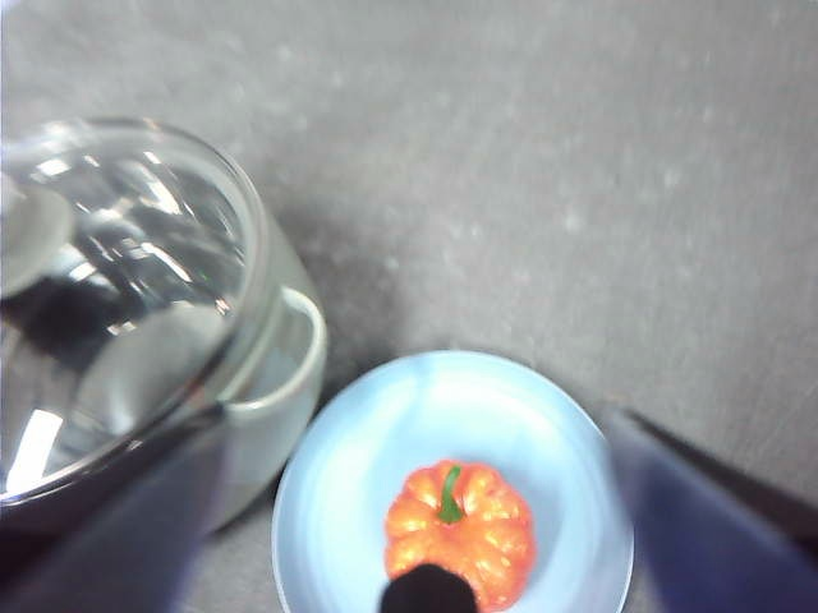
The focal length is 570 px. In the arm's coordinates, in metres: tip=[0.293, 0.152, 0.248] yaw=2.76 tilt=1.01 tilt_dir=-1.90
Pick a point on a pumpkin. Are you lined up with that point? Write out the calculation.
Pumpkin: at (459, 529)
Going straight down, the gripper lands at: (448, 580)
Error right in the picture ≈ 0.006 m
Error up in the picture ≈ 0.023 m
Picture right, in the arm's axes = (cos(yaw), sin(yaw)) = (cos(2.76), sin(2.76)) = (-0.928, 0.372)
Picture up, in the arm's axes = (-sin(yaw), cos(yaw)) = (-0.372, -0.928)
Move = error right × picture right + error up × picture up = 0.006 × (-0.928, 0.372) + 0.023 × (-0.372, -0.928) = (-0.014, -0.019) m
New position = tip + move = (0.293, 0.152) + (-0.014, -0.019) = (0.279, 0.133) m
Length of the move = √((-0.014)² + (-0.019)²) = 0.024 m
Lined up (within 0.02 m)? 0.024 ≥ 0.02, so no
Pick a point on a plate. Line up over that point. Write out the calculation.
Plate: at (372, 447)
Going straight down, the gripper lands at: (448, 580)
Error right in the picture ≈ -0.049 m
Error up in the picture ≈ 0.087 m
Picture right, in the arm's axes = (cos(yaw), sin(yaw)) = (cos(2.76), sin(2.76)) = (-0.928, 0.372)
Picture up, in the arm's axes = (-sin(yaw), cos(yaw)) = (-0.372, -0.928)
Move = error right × picture right + error up × picture up = -0.049 × (-0.928, 0.372) + 0.087 × (-0.372, -0.928) = (0.013, -0.099) m
New position = tip + move = (0.293, 0.152) + (0.013, -0.099) = (0.306, 0.053) m
Length of the move = √(0.013² + (-0.099)²) = 0.100 m
Lined up before the move (within 0.02 m)? 0.100 ≥ 0.02, so no
